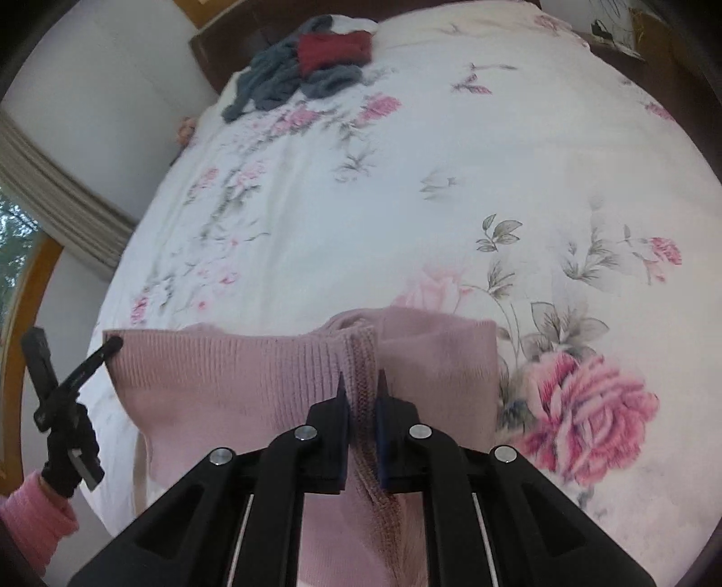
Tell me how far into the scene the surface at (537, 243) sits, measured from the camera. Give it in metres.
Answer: The depth is 0.215 m.
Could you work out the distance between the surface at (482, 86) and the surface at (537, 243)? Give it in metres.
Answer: They're about 0.375 m apart.
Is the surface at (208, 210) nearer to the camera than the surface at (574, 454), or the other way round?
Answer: The surface at (574, 454).
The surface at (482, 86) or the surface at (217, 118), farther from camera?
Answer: The farther one is the surface at (217, 118).
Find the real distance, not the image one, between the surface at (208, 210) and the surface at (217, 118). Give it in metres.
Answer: Roughly 0.745 m in a straight line.
